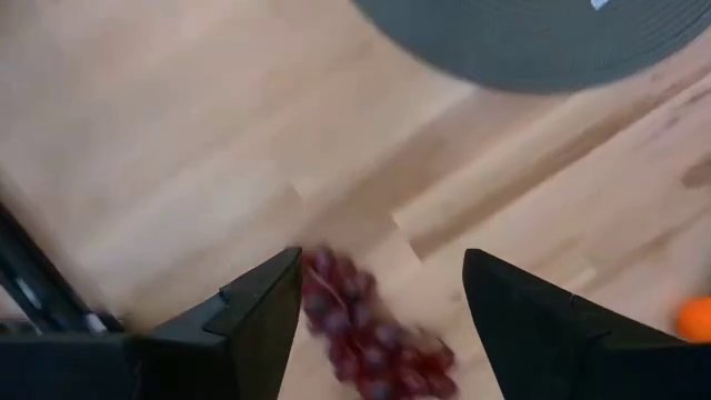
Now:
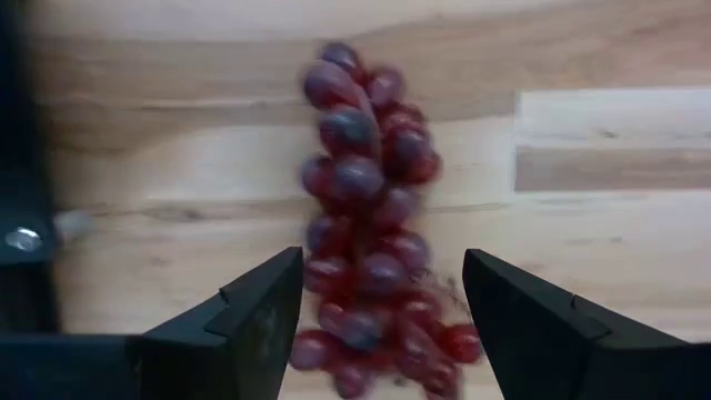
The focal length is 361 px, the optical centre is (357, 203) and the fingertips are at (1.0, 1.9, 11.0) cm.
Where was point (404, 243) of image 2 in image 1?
[377, 332]
